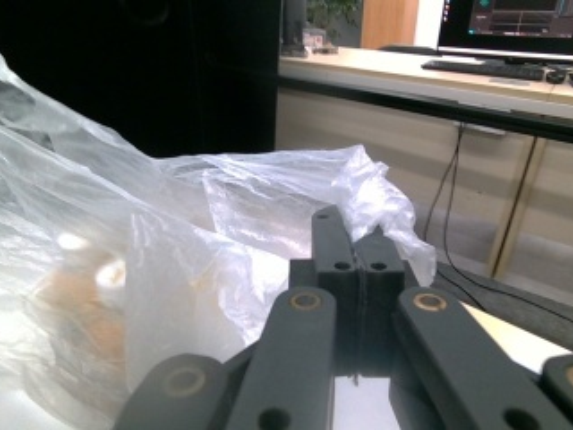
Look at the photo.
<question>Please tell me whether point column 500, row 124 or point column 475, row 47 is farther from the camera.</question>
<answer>point column 475, row 47</answer>
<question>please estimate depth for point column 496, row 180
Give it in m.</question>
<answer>1.4 meters</answer>
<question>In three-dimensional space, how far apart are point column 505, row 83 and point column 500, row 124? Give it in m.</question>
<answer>0.5 meters</answer>
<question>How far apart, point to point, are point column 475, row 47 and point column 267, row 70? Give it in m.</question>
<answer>0.9 meters</answer>
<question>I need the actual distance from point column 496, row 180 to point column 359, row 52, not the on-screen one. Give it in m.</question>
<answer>1.0 meters</answer>
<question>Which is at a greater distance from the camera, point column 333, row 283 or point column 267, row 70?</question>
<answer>point column 267, row 70</answer>
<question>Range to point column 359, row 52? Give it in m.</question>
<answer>1.9 meters</answer>
